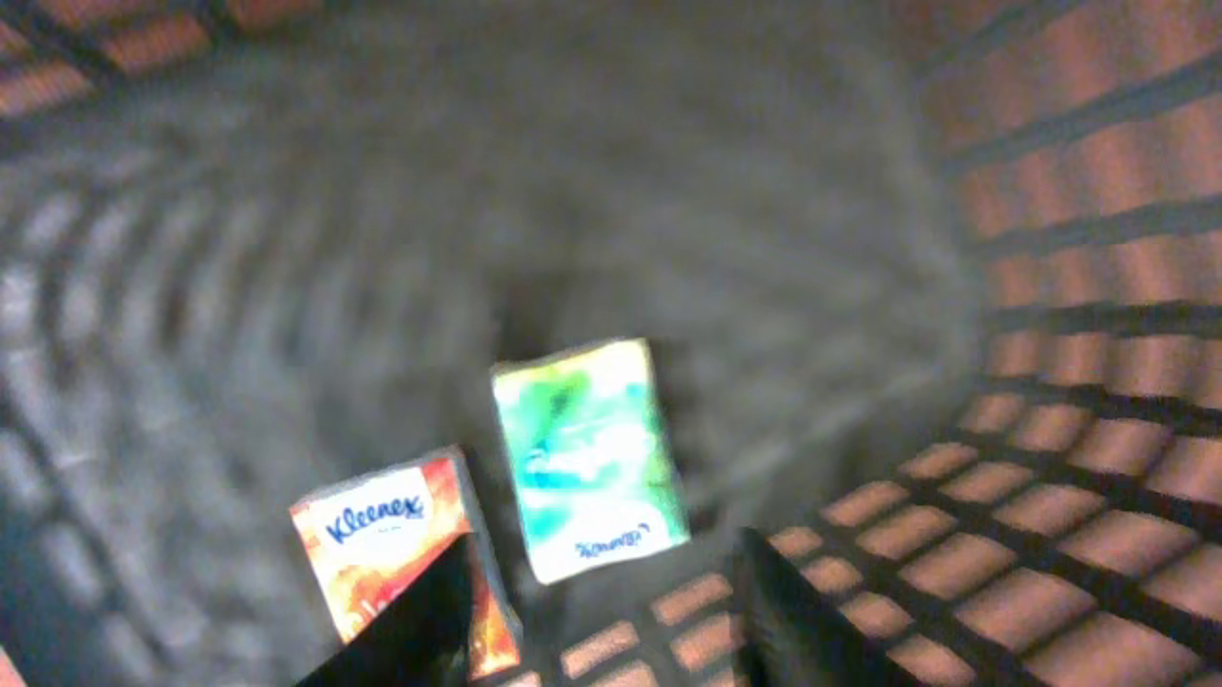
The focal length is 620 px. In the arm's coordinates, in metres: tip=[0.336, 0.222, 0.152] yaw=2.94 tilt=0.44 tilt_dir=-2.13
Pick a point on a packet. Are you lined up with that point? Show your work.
Packet: pixel (596, 483)
Where the gripper would land: (551, 425)
Error right in the image ~ 0.015 m
Error up in the image ~ -0.020 m
Image right, in the arm's axes = (cos(yaw), sin(yaw)) = (cos(2.94), sin(2.94)) = (-0.980, 0.200)
Image up, in the arm's axes = (-sin(yaw), cos(yaw)) = (-0.200, -0.980)
Move = error right * image right + error up * image up = 0.015 * (-0.980, 0.200) + (-0.020) * (-0.200, -0.980) = (-0.011, 0.023) m
Goal = tip + move = (0.336, 0.222) + (-0.011, 0.023) = (0.325, 0.245) m
Distance to move = sqrt((-0.011)**2 + 0.023**2) = 0.025 m
Lined up (within 0.02 m)? 0.025 >= 0.02, so no
